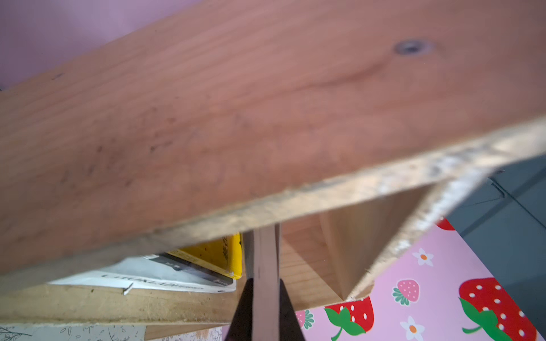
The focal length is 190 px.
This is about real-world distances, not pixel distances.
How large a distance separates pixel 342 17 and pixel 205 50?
6.9cm

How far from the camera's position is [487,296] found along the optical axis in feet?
1.964

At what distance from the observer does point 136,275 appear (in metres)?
0.153

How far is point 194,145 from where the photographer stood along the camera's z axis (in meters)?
0.063

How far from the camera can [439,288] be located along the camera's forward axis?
0.641m

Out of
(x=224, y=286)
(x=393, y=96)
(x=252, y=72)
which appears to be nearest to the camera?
(x=393, y=96)

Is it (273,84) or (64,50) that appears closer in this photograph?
(273,84)

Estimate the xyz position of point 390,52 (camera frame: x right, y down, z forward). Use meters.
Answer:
(0.040, -0.037, 0.060)

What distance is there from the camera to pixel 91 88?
0.401 feet

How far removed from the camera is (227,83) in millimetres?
78

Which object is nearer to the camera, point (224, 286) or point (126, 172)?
point (126, 172)

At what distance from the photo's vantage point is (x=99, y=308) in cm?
14.4

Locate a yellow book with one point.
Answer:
(215, 253)

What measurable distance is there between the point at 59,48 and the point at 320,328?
3.012 ft

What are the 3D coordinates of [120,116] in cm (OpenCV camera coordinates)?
(-6.8, -2.8, 8.9)

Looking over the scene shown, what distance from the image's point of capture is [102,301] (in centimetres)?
14.7

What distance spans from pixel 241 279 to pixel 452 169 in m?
0.419

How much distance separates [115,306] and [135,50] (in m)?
0.188
